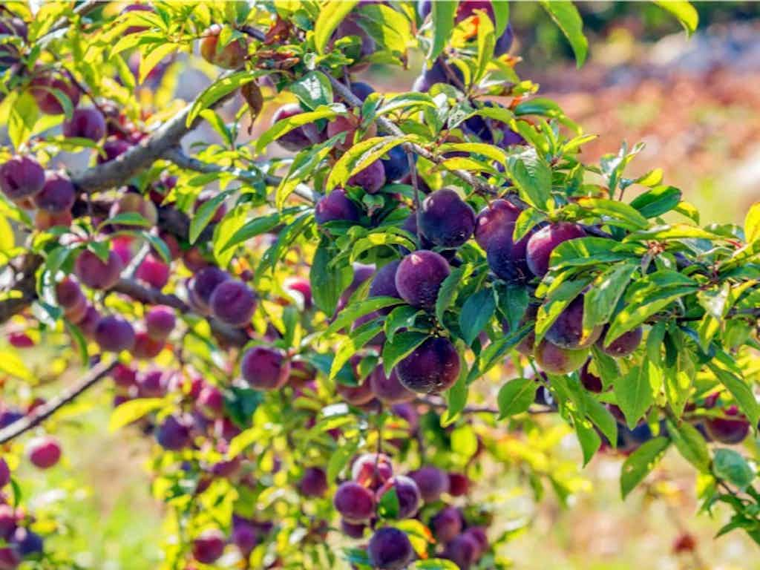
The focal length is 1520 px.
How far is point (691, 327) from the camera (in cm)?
96.9
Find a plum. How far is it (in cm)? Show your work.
Position in the image: (430, 367)
Edge pixels: (401, 382), (456, 352)
Apparent size = √((456 - 401)² + (382 - 352)²) = 63 px
Physical size ≈ 4.3 cm
Depth = focal length × physical size / apparent size = 1520 × 4.3 / 63 = 103.7 cm
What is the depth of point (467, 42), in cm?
132.2
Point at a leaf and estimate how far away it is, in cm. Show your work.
Position in the image: (476, 314)
Edge pixels: (464, 341), (488, 288)
Apparent size = √((488 - 464)² + (341 - 288)²) = 58 px
Physical size ≈ 3.8 cm
Depth = focal length × physical size / apparent size = 1520 × 3.8 / 58 = 99.6 cm
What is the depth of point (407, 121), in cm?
110.0
